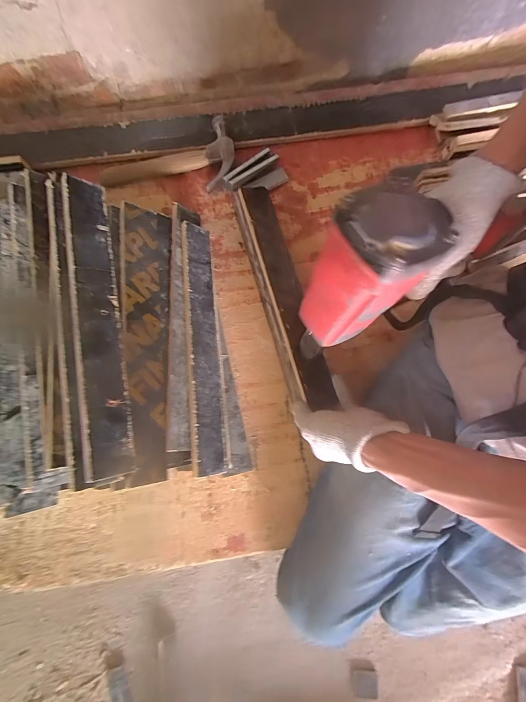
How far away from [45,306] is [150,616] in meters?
1.086

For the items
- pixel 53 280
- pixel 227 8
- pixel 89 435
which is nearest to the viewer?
pixel 89 435

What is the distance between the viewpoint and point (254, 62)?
60.8cm

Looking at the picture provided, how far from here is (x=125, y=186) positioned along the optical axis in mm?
573

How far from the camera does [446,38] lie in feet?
2.064

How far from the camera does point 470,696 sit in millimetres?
998

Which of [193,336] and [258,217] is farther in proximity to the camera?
[258,217]

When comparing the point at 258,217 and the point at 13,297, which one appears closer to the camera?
the point at 13,297

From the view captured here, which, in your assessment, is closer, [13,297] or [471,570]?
[13,297]

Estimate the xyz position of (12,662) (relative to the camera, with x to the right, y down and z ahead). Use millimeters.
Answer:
(-738, 919, 944)

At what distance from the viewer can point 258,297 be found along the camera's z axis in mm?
543

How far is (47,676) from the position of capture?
3.090ft

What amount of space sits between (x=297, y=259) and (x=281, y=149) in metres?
0.227

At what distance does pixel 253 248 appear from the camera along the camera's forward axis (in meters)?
0.515

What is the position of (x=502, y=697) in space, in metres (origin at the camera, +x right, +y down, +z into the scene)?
(0.756, 1.091, 1.007)

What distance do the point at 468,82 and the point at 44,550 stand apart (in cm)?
112.7

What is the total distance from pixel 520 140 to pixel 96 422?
49.4 centimetres

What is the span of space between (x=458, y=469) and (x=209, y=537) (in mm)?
349

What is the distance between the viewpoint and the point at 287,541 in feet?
1.529

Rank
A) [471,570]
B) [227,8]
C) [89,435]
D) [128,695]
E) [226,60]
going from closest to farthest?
1. [89,435]
2. [471,570]
3. [227,8]
4. [226,60]
5. [128,695]

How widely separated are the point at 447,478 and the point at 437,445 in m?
0.037

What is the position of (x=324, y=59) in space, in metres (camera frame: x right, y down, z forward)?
(0.120, -0.568, 0.623)

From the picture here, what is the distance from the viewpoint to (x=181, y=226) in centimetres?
48.6
